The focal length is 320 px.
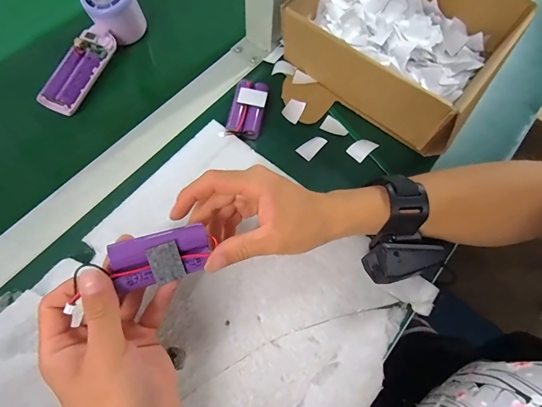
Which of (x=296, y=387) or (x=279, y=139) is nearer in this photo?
(x=296, y=387)

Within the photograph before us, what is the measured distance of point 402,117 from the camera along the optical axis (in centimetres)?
34.3

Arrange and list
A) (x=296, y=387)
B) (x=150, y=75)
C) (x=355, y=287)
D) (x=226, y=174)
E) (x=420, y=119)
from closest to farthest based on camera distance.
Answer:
1. (x=226, y=174)
2. (x=296, y=387)
3. (x=355, y=287)
4. (x=420, y=119)
5. (x=150, y=75)

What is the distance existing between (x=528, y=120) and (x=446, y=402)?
342 millimetres

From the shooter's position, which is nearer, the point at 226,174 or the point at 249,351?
the point at 226,174

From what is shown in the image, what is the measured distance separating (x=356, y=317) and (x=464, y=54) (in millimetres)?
347

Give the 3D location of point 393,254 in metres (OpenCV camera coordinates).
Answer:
(0.102, 0.042, 0.270)

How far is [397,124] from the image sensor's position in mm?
354

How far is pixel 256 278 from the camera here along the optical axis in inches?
11.64

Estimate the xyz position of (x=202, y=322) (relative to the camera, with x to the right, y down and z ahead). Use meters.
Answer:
(-0.060, 0.104, 0.282)

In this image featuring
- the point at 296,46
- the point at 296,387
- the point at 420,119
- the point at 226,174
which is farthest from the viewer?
the point at 296,46

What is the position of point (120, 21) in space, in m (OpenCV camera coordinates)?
(-0.176, -0.213, 0.380)

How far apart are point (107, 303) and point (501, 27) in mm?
504

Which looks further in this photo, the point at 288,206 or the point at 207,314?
the point at 207,314

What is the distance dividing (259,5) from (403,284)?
0.332m

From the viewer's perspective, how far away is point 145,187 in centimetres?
32.2

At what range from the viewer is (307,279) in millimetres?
297

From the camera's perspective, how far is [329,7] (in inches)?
15.60

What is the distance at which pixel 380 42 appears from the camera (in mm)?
378

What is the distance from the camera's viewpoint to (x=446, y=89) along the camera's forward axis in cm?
37.5

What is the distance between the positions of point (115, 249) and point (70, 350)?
0.067 meters

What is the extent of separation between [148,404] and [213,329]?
0.286 ft

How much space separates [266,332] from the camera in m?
0.281
